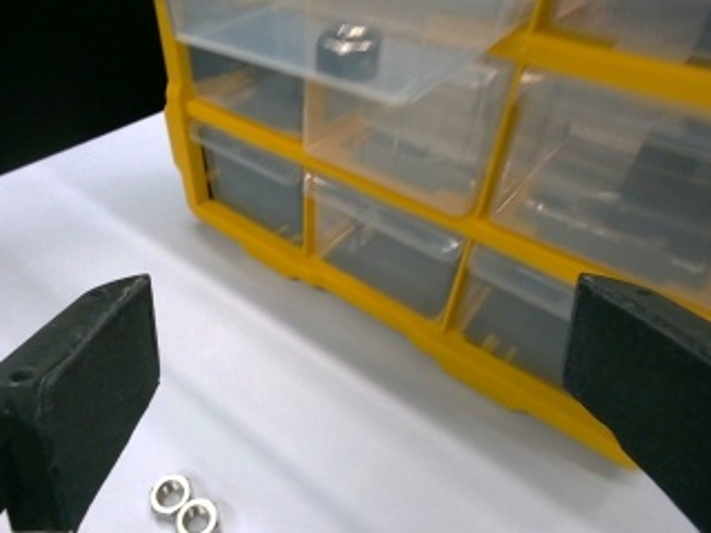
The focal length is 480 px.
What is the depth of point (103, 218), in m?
0.456
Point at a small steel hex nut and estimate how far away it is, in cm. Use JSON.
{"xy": [347, 41], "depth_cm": 15.2}
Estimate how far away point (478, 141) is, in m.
0.237
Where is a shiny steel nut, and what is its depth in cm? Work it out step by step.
Pixel: (172, 489)
Endpoints: (152, 496), (189, 496)
Size in pixels = 189 − 152 = 37 px
Actual size ≈ 2.0 cm
Distance = focal length × actual size / size in pixels = 480 × 2.0 / 37 = 25.9 cm
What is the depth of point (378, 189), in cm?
29.1
